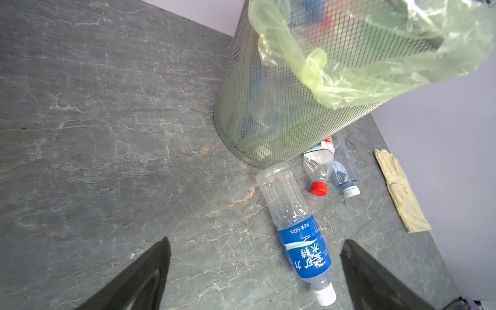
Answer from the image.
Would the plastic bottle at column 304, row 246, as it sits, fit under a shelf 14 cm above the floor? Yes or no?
yes

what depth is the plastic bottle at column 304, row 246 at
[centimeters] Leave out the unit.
26.1

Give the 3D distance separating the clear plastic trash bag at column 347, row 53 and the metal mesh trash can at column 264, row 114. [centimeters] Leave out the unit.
12.1

